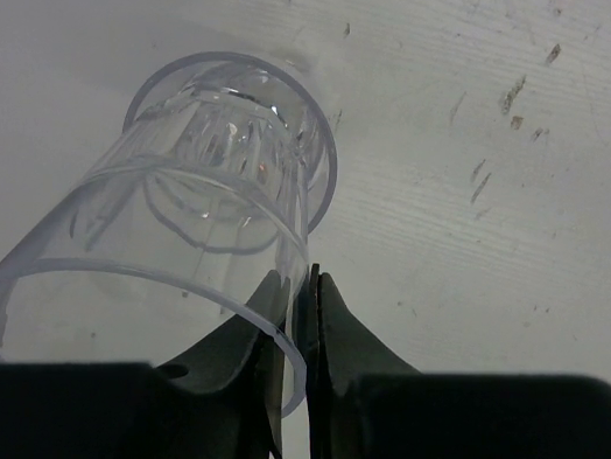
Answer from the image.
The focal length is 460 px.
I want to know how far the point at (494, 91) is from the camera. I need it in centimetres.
24 centimetres
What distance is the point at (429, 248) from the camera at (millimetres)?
281 millimetres
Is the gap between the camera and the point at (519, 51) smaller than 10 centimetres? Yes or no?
No
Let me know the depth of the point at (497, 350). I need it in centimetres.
31 centimetres
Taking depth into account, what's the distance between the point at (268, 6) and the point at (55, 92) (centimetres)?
13 centimetres
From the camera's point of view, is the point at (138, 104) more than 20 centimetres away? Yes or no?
Yes
